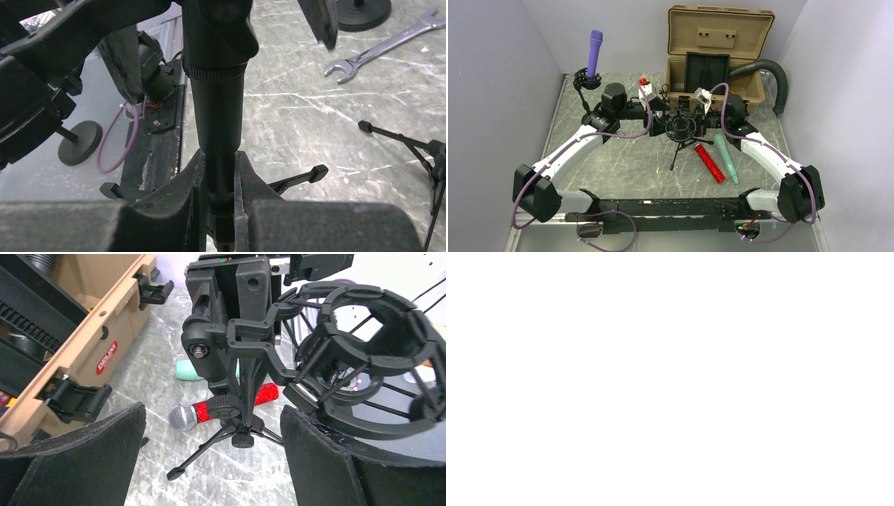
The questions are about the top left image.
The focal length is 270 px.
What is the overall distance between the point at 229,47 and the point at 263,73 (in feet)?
1.48

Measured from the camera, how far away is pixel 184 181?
0.10 metres

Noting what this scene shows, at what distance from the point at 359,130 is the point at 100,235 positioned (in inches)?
16.12

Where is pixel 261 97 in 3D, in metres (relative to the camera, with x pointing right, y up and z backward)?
(0.072, 0.053, -0.487)

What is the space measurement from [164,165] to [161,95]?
15.3 centimetres

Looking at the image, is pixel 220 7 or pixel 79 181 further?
pixel 79 181

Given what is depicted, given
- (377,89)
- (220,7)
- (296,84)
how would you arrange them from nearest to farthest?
1. (220,7)
2. (377,89)
3. (296,84)

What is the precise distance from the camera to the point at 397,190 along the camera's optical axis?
0.32 meters

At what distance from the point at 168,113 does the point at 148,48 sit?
13.3 cm

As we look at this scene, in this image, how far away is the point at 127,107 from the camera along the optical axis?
611 mm

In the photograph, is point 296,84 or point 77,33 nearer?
point 77,33

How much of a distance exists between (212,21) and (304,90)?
1.345ft

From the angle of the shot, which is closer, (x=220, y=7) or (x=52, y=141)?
(x=220, y=7)

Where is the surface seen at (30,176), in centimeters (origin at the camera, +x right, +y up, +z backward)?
(-43.7, -11.4, -62.0)

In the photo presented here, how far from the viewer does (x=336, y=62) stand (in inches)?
18.02

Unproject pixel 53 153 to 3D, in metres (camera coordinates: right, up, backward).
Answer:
(-0.394, -0.064, -0.633)

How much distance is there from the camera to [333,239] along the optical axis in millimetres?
30

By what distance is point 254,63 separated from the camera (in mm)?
542

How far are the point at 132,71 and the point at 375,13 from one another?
500mm

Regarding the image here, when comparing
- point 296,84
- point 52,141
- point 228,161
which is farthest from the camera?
point 52,141

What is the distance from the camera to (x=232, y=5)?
74 millimetres

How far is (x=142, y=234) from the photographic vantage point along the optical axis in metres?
0.05

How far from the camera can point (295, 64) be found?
1.640 ft
